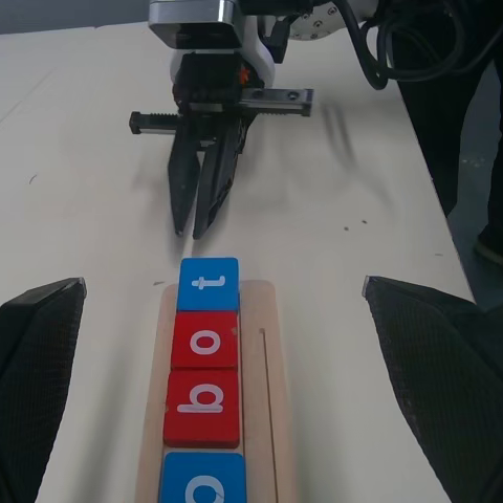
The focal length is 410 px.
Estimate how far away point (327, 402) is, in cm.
17.6
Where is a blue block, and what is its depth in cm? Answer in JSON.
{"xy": [195, 477], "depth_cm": 13.4}
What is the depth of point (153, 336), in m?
0.21
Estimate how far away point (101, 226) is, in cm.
28.1
